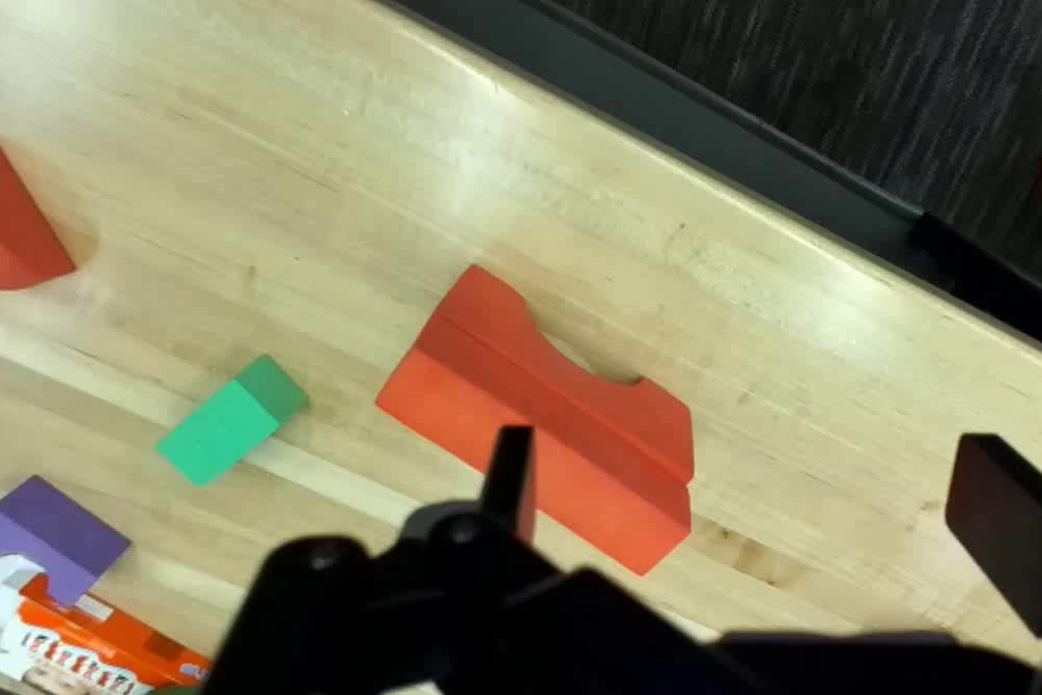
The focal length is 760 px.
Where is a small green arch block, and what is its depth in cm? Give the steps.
Position in the image: (221, 431)
Endpoints: (176, 469), (289, 376)
Span in the image = sqrt((289 - 176)^2 + (469 - 376)^2) = 146 px
Physical span: about 8.3 cm
Depth = focal length * physical span / span in the image = 760 * 8.3 / 146 = 43.2 cm
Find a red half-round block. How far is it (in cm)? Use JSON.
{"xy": [0, 222], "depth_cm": 39.5}
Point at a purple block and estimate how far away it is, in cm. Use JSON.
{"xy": [52, 534], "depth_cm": 48.5}
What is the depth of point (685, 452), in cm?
38.9
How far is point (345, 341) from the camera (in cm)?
44.5
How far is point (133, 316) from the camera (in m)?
0.448
